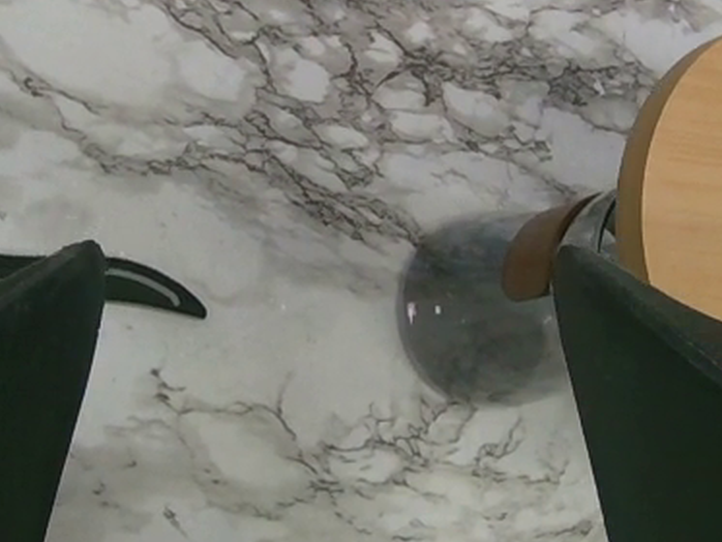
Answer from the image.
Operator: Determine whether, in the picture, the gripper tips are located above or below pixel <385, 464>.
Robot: In the picture, the gripper tips are above pixel <385, 464>.
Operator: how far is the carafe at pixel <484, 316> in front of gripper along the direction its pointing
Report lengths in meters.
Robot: 0.096 metres from the fingertips.
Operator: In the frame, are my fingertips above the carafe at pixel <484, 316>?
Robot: Yes.
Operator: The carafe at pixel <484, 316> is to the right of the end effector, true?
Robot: yes
